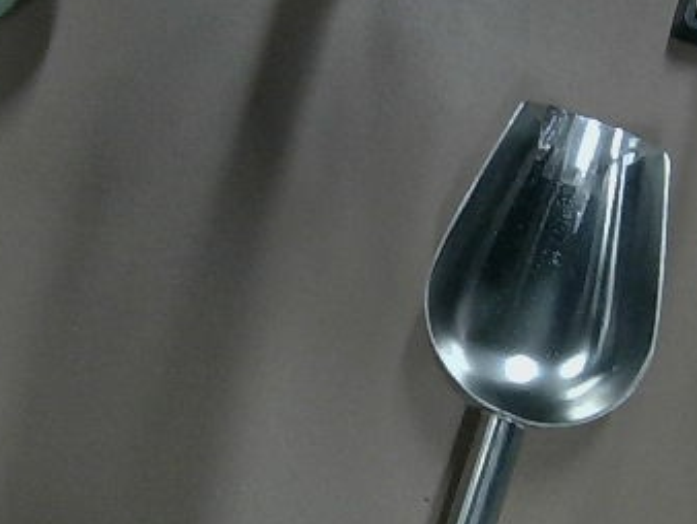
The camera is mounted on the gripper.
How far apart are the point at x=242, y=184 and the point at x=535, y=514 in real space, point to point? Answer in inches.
The distance is about 7.7 inches.
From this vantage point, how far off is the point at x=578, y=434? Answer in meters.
Estimated at 0.417 meters.
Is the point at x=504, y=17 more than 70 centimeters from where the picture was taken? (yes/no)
no
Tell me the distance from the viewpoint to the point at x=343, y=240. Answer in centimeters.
Roughly 42.4 centimeters from the viewpoint.
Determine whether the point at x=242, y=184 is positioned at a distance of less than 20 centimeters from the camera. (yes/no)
no
